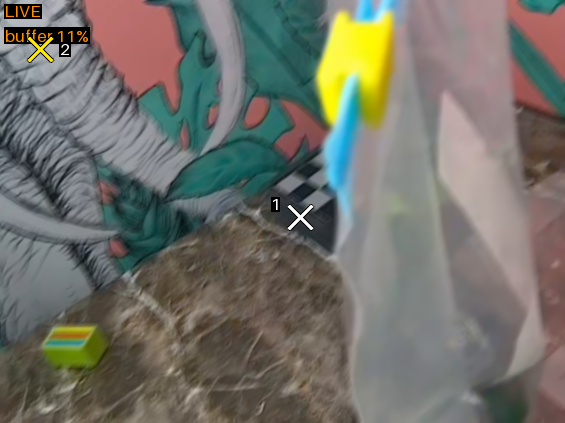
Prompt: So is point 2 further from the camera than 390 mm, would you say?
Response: yep

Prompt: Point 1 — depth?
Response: 659 mm

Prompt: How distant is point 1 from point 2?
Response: 335 mm

